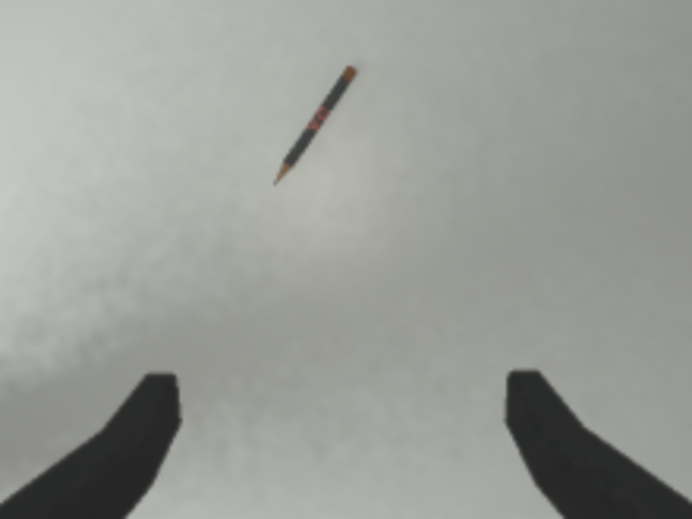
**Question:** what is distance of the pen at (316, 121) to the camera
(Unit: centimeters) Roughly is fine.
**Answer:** 37 centimetres

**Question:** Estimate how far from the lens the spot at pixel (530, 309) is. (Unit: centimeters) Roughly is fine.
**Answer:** 39 centimetres

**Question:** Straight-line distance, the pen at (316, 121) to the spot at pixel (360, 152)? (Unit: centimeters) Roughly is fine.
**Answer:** 3 centimetres

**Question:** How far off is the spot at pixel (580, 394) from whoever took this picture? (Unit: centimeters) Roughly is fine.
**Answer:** 40 centimetres

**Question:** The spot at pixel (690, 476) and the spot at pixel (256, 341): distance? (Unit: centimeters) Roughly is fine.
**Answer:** 30 centimetres

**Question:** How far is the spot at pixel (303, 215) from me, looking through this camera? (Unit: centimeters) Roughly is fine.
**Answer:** 39 centimetres

